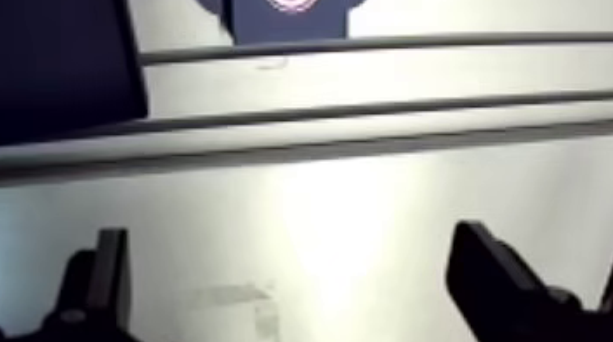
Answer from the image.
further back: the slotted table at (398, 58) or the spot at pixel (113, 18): the slotted table at (398, 58)
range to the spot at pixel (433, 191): 51.7 centimetres
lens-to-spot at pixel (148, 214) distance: 47.5 centimetres
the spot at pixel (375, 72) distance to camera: 46.8 centimetres
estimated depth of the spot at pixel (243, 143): 47.5 centimetres
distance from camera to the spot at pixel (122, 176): 45.6 centimetres
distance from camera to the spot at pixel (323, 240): 51.8 centimetres
